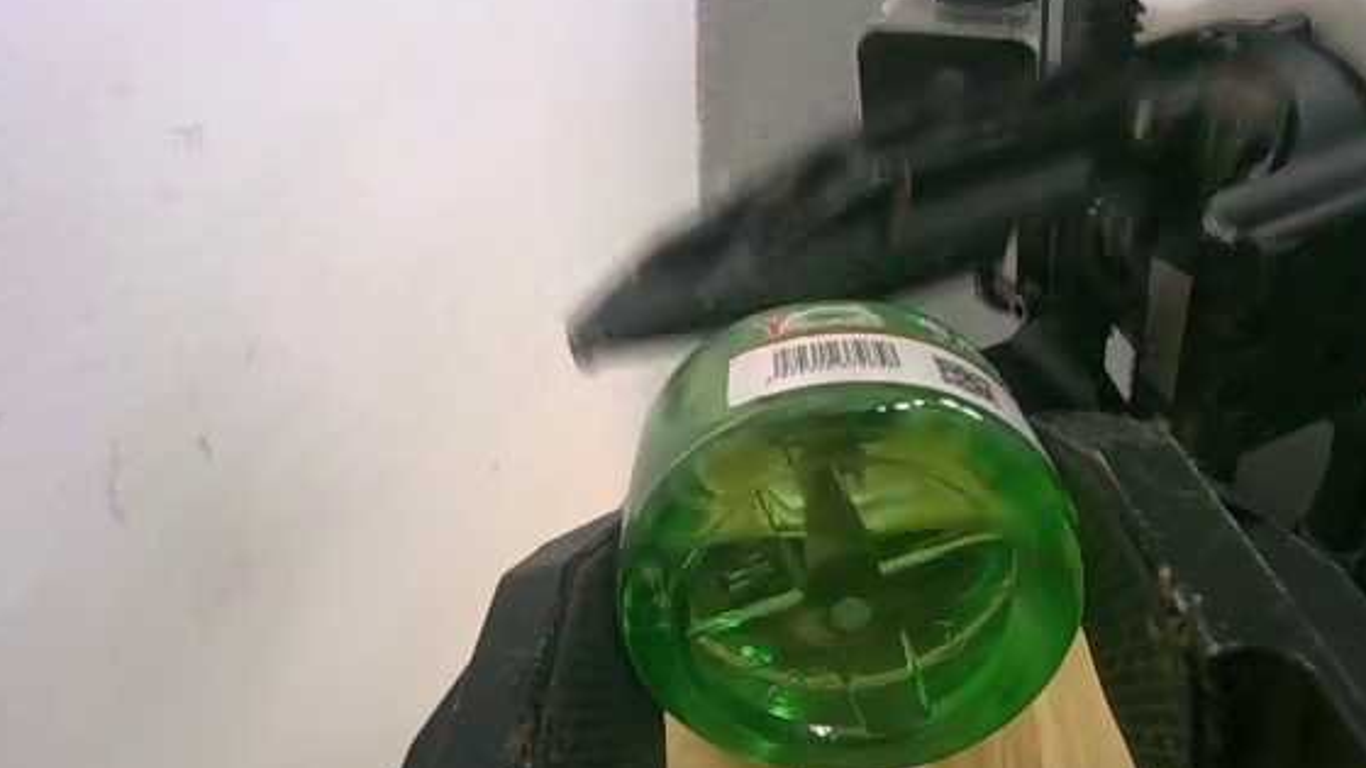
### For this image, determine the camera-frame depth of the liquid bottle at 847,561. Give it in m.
0.091 metres.

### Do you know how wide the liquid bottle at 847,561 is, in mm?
43 millimetres.

